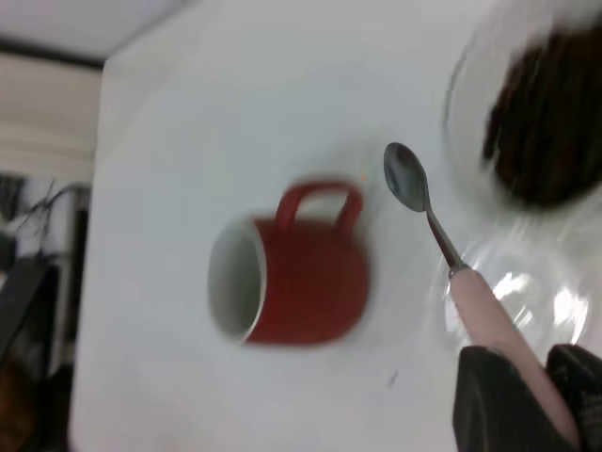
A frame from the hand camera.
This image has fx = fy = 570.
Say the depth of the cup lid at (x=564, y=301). 28.4 cm.
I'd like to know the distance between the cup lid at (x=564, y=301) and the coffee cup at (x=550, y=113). Close to 9.8 cm.
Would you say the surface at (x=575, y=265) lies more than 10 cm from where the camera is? Yes
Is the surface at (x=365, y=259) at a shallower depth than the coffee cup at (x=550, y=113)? No
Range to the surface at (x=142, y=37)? About 76.4 cm from the camera.
